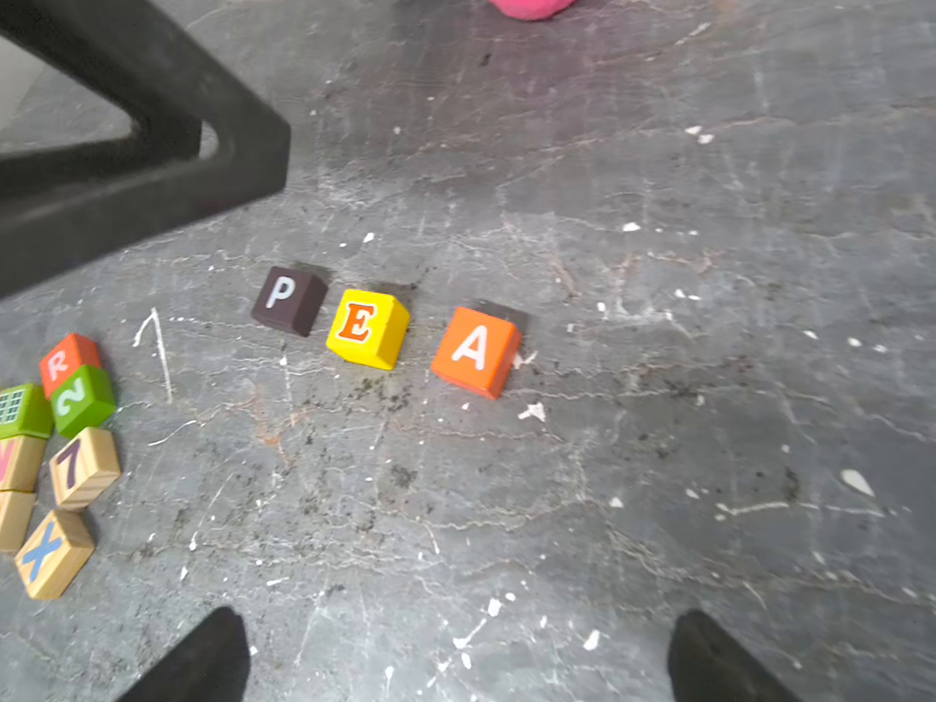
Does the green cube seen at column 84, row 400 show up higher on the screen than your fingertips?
Yes.
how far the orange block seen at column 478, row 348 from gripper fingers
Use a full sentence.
Measured from the fingertips, the orange block seen at column 478, row 348 is 12.8 cm away.
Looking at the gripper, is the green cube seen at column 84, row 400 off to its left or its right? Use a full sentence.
The lateral correction needed for the green cube seen at column 84, row 400 is to the left.
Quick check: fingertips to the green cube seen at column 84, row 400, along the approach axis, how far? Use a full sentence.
Ignoring sideways offset, the green cube seen at column 84, row 400 is ahead of the fingertips along the gripper's axis by 17.9 cm.
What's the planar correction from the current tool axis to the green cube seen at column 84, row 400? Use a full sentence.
The alignment correction needed for the green cube seen at column 84, row 400 in the gripper's frame is 22.1 cm to the left and 6.6 cm down.
